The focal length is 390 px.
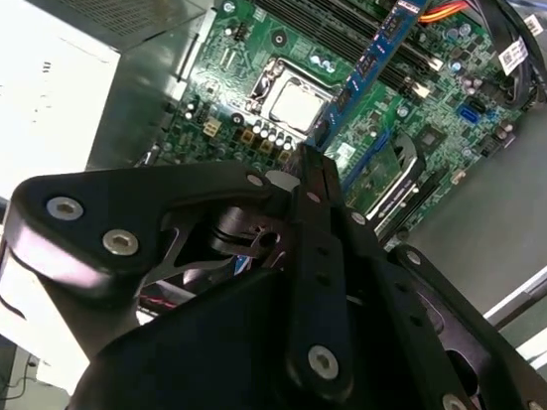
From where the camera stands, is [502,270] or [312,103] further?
[312,103]

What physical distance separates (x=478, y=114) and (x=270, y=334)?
296 millimetres

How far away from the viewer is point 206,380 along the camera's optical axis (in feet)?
0.206

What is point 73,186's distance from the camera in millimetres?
82

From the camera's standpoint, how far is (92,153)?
0.685 feet

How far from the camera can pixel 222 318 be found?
2.94 inches

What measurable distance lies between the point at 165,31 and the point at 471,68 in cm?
22.0

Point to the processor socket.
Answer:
(295, 108)

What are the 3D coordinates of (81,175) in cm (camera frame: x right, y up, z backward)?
(-4.2, 0.6, -8.6)

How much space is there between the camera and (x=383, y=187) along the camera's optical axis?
10.92 inches

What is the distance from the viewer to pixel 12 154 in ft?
0.684

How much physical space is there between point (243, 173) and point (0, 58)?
14.3 centimetres

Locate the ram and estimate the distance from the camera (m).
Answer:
[374, 58], 0.168 m

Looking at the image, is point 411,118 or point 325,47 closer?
point 325,47

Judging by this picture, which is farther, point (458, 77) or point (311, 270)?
point (458, 77)

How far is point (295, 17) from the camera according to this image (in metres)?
0.281

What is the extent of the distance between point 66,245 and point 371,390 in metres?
0.062

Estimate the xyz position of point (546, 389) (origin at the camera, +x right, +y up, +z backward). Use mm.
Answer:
(64, -43, -90)

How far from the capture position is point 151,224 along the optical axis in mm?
83
